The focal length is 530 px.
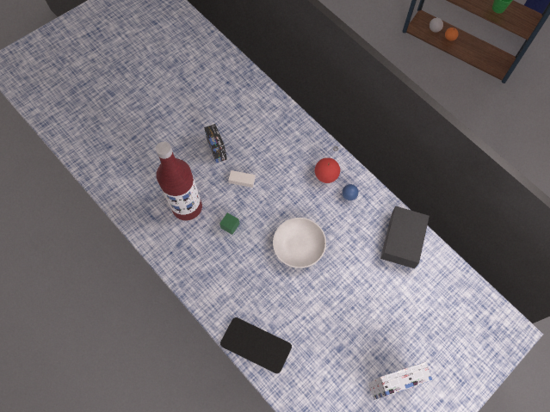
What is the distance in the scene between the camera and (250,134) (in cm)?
144.0

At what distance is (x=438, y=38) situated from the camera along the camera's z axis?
8.237ft

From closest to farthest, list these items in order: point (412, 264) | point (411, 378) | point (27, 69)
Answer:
point (411, 378)
point (412, 264)
point (27, 69)

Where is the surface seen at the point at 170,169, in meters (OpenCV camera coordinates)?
(-0.219, -0.078, 1.131)

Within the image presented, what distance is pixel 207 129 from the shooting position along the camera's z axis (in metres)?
1.357

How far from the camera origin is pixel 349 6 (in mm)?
2599

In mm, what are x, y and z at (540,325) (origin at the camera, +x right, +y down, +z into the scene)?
(1027, 465, 1968)

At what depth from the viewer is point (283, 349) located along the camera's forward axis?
3.956ft

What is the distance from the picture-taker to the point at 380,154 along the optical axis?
152.8 centimetres

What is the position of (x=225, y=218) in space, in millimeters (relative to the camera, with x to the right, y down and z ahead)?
(-122, 32, 1306)

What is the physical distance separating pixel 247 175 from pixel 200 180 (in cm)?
12.3

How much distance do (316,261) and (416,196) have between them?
436 millimetres

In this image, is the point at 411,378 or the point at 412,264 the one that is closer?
the point at 411,378

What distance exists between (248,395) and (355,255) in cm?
85.6

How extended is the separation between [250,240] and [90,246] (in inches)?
40.59

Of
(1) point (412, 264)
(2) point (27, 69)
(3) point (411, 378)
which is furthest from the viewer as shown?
(2) point (27, 69)

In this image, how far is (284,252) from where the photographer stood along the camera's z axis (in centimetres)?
129.9

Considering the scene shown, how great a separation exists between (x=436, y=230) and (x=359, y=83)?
0.507 meters

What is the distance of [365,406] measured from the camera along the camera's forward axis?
116.2 centimetres

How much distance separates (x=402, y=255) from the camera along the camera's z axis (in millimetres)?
1250

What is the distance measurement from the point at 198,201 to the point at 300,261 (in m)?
0.289

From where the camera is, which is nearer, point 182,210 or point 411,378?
point 411,378

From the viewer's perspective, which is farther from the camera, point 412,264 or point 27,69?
point 27,69
